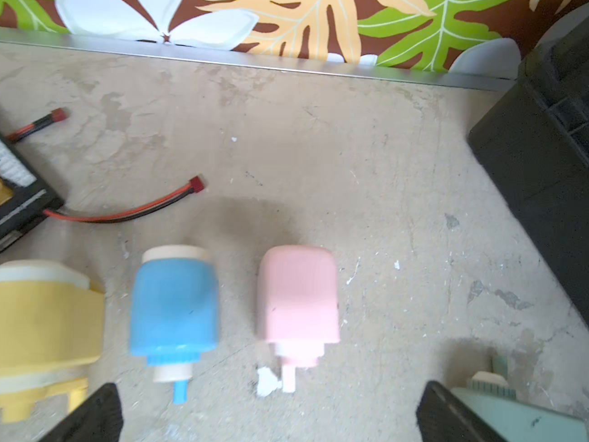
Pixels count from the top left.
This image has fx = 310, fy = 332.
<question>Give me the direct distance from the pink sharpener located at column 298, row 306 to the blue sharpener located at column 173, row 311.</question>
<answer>roughly 3.2in</answer>
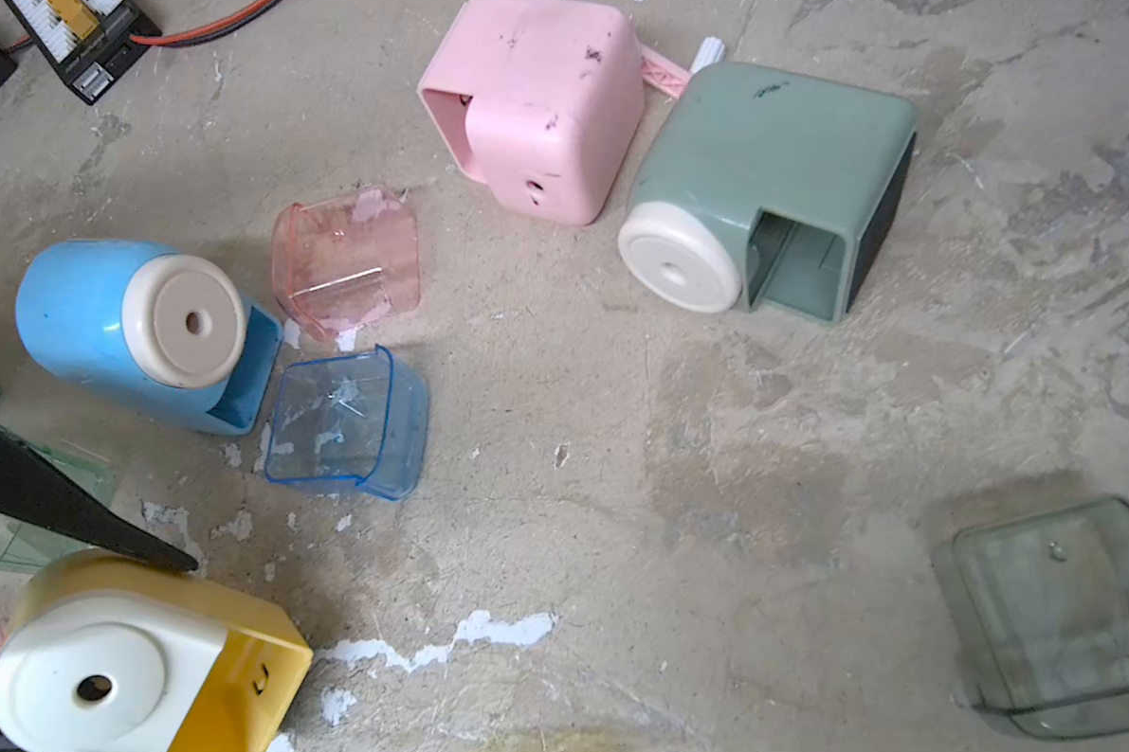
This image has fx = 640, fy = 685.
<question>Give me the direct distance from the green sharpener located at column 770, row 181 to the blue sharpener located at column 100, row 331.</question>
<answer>roughly 9.6in</answer>
